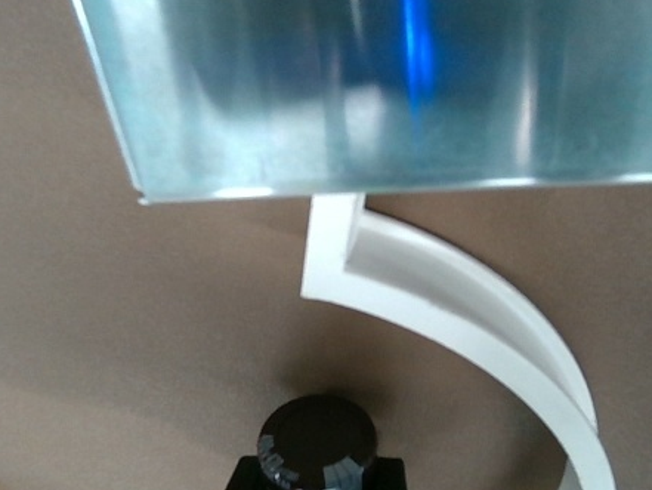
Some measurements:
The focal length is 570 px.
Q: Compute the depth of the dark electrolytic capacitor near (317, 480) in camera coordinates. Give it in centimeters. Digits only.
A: 12.9
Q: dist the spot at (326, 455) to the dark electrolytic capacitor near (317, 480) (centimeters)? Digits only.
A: 0.7
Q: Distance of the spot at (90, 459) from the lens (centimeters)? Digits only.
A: 19.0
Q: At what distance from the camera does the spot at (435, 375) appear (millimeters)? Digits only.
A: 145
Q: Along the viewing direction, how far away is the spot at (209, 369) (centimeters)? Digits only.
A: 15.9
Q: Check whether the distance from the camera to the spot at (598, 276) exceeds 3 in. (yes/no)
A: Yes.
